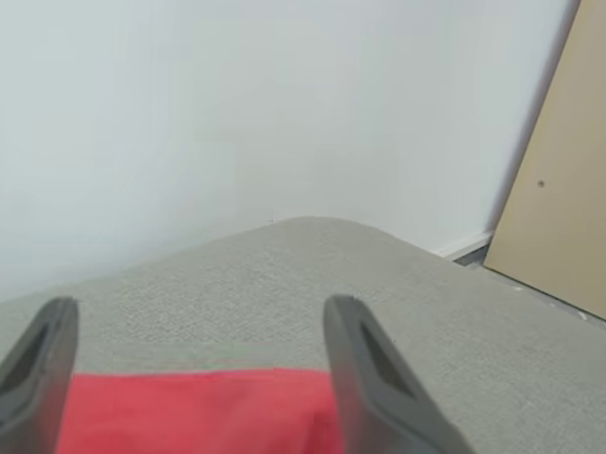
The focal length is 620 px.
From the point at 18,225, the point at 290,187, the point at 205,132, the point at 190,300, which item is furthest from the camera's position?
the point at 290,187

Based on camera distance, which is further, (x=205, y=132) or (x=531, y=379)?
(x=205, y=132)

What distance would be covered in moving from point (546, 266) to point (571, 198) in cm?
14.3

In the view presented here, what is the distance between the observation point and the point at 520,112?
125.3 centimetres

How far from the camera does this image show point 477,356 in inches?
17.70

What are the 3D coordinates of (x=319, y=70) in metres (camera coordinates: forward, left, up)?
(0.756, -0.017, 0.183)

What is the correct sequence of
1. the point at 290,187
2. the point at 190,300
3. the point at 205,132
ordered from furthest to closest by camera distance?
1. the point at 290,187
2. the point at 205,132
3. the point at 190,300

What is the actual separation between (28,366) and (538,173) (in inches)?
51.21

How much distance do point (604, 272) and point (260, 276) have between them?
979 millimetres

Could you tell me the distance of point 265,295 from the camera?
460mm

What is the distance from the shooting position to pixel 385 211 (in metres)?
0.997

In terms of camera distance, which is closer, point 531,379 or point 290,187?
point 531,379

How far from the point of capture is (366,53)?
32.08 inches

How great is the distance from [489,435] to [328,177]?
0.529 m

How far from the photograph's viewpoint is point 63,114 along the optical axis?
0.512m

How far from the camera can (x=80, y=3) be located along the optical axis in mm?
494

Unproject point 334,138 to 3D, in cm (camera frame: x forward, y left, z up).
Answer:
(82.7, -3.9, 11.3)

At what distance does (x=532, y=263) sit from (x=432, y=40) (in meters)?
0.600

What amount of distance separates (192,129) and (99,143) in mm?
113

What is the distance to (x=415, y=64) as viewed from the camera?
90.8cm

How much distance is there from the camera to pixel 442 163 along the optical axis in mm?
1084

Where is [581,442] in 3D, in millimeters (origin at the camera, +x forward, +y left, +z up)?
(382, -168, -131)

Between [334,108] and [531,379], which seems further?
[334,108]
